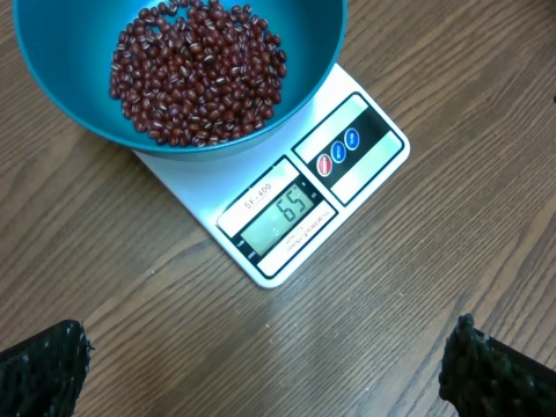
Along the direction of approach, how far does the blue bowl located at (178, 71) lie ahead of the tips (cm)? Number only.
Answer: 18.3
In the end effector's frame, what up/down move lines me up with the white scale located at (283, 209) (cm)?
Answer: 4.1 down
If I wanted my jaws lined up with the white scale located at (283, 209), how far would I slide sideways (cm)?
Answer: 0.8 right
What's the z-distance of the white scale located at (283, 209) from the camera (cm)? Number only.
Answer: 25.8
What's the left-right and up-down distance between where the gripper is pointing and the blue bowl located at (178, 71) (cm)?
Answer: 5.9 left, 4.6 up
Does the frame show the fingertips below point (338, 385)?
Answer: no
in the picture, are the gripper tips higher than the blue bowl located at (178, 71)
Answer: no
